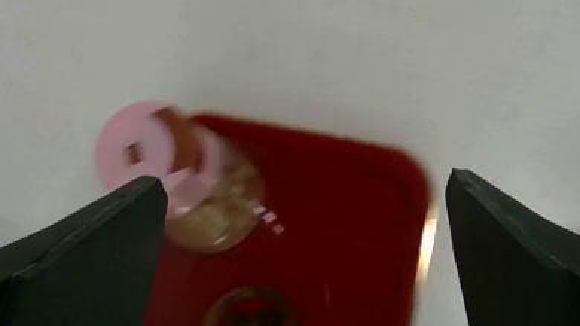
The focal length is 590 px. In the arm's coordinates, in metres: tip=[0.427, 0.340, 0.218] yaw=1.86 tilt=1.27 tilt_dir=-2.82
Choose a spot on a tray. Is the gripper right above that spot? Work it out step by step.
Tray: at (329, 255)
Where the gripper would land: (354, 277)
Gap right in the image ≈ -0.014 m
Gap up in the image ≈ 0.013 m
Image right, in the arm's axes = (cos(yaw), sin(yaw)) = (cos(1.86), sin(1.86)) = (-0.285, 0.958)
Image up, in the arm's axes = (-sin(yaw), cos(yaw)) = (-0.958, -0.285)
Move = gap right × image right + gap up × image up = -0.014 × (-0.285, 0.958) + 0.013 × (-0.958, -0.285) = (-0.008, -0.017) m
Goal = tip + move = (0.427, 0.340) + (-0.008, -0.017) = (0.419, 0.323) m
Distance to move = √((-0.008)² + (-0.017)²) = 0.019 m
Lined up (within 0.02 m)? 0.019 < 0.02, so yes
